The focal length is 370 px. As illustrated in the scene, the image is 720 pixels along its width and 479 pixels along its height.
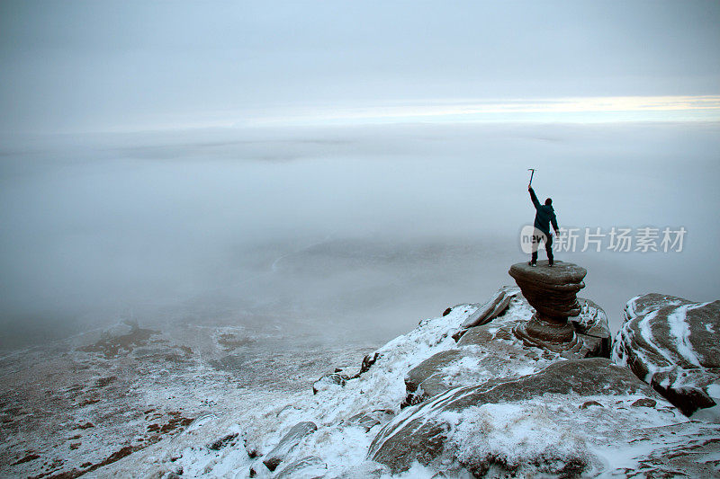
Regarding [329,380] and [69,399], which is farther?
[69,399]

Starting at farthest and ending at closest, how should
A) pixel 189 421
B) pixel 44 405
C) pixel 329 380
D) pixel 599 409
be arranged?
pixel 44 405 > pixel 189 421 > pixel 329 380 > pixel 599 409

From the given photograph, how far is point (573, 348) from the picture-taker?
1432cm

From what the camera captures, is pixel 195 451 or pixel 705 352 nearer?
pixel 705 352

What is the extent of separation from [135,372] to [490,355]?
40477 millimetres

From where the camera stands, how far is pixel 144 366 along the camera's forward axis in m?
42.4

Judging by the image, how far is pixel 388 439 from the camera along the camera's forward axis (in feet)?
29.9

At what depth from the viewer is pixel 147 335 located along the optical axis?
54219mm

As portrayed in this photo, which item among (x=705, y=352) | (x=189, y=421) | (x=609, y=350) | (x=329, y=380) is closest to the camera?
(x=705, y=352)

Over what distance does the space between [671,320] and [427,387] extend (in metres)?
9.43

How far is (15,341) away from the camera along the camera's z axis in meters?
54.1

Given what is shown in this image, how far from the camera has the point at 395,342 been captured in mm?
21906

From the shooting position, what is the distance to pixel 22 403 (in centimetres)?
3362

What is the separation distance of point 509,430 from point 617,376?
4874 millimetres

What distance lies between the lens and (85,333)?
55.5 metres

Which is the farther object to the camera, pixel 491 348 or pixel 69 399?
pixel 69 399

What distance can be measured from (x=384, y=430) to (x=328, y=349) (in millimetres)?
36485

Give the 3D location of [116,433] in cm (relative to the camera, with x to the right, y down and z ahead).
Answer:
(-1767, 1411, 2670)

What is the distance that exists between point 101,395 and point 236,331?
21876 mm

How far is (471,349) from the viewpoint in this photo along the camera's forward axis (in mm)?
15562

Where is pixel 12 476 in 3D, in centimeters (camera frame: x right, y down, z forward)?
(-2122, 1449, 2244)

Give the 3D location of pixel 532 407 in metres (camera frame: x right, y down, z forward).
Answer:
(4.09, 3.99, 8.73)

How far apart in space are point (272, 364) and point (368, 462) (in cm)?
3453
